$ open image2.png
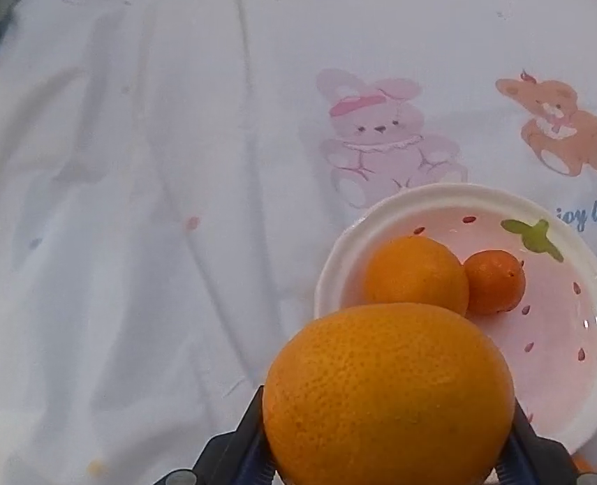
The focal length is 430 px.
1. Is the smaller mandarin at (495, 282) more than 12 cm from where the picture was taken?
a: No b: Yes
b
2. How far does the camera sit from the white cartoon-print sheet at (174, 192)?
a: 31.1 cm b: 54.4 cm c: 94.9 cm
a
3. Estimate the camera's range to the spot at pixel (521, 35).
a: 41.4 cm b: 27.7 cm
a
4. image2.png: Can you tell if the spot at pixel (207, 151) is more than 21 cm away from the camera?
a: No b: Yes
b
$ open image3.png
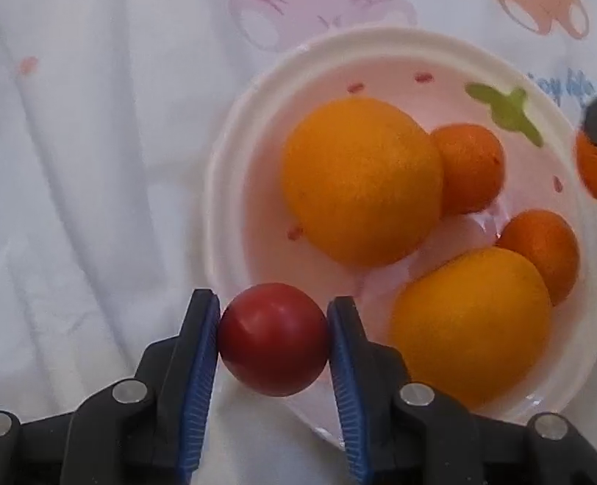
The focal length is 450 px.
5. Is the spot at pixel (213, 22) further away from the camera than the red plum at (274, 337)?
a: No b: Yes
b
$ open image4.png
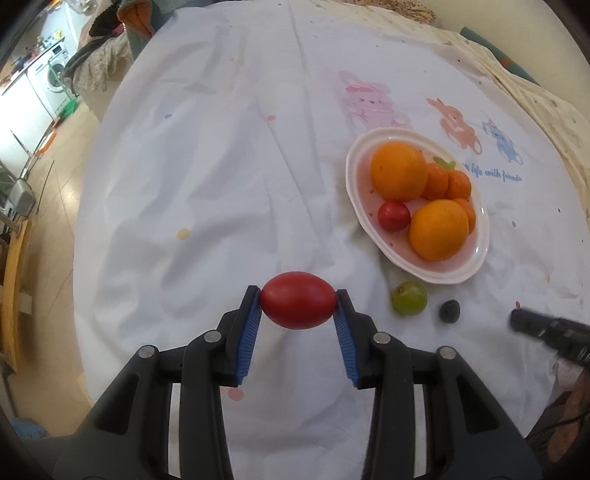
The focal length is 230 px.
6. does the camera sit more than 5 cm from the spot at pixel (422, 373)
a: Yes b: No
a
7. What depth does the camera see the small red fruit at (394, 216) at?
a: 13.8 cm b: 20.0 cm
b
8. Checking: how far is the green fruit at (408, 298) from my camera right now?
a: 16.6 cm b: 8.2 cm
a
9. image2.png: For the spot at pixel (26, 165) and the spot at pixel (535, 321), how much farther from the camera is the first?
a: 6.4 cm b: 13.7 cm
a
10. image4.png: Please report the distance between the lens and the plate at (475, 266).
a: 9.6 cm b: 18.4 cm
b
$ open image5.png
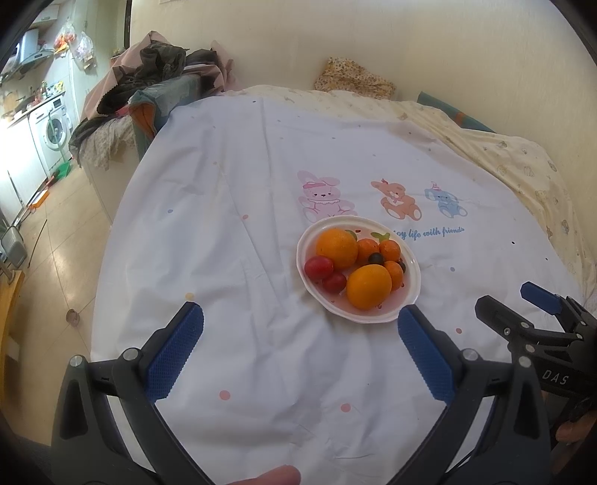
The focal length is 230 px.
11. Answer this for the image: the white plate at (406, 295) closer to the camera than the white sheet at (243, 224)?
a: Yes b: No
a
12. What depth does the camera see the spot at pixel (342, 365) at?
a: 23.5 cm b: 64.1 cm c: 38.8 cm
a
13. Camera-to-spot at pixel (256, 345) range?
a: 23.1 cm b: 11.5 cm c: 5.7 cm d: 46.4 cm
a
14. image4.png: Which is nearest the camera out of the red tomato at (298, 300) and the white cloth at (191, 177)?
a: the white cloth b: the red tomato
b
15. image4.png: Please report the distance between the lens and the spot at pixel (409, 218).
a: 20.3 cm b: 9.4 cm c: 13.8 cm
a
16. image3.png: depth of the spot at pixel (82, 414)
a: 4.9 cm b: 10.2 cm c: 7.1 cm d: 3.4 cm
c
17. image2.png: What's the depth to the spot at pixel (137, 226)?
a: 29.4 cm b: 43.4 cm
a
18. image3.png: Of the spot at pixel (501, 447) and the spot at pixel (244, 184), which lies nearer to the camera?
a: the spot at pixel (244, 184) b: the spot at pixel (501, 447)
b
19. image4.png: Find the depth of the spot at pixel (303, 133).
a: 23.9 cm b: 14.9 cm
a
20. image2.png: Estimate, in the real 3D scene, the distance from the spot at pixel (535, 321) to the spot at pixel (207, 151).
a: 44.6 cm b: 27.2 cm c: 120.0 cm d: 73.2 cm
b
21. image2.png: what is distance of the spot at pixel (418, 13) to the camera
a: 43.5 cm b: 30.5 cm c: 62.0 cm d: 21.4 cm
a
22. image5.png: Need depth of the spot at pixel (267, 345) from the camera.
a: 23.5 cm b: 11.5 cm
a
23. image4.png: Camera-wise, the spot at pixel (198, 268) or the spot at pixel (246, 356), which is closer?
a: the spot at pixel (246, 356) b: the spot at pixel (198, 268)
a
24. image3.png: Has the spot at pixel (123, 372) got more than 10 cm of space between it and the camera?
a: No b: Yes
b
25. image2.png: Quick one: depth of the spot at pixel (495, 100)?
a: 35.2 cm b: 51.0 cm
a
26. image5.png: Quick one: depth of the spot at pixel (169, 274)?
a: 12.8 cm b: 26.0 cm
b
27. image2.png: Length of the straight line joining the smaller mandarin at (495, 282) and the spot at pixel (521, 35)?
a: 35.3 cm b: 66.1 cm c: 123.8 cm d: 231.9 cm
a
